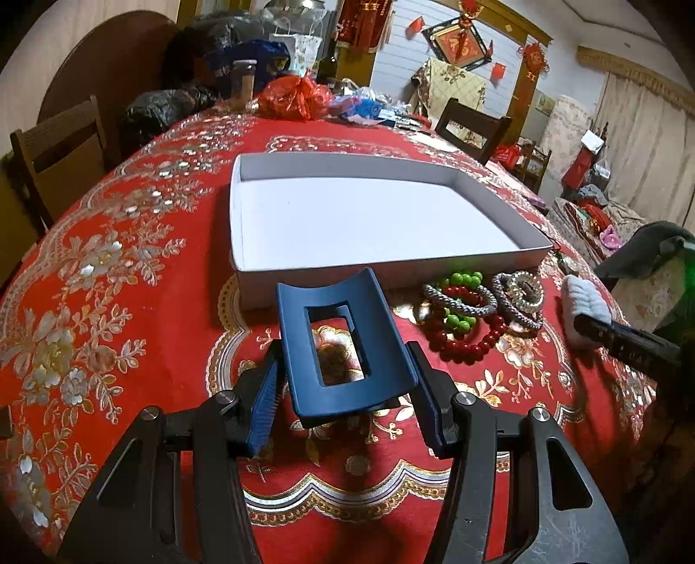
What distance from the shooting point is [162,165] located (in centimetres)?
31.6

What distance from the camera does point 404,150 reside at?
52.8 centimetres

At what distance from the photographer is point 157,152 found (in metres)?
0.363

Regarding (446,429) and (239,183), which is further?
(239,183)

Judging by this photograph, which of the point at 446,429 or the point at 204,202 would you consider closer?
the point at 446,429

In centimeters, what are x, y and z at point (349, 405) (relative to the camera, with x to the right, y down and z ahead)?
(0.2, 4.1, 8.6)

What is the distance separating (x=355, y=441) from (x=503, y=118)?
0.921 meters

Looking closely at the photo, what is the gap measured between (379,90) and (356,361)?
2.939 m

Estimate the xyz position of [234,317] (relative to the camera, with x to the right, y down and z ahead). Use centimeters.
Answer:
(-6.8, 2.1, 15.7)

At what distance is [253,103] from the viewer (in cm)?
66.3

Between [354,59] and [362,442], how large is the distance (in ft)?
9.653

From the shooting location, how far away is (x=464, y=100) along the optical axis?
220.6 cm

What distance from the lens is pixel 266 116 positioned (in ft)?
2.013

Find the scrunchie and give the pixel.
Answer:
(584,304)

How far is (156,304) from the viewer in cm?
15.0

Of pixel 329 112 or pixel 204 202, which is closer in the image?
pixel 204 202

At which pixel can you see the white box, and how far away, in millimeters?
[348, 158], 321 millimeters

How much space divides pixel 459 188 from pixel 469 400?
39.9cm

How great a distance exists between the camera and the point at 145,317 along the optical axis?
0.461 feet
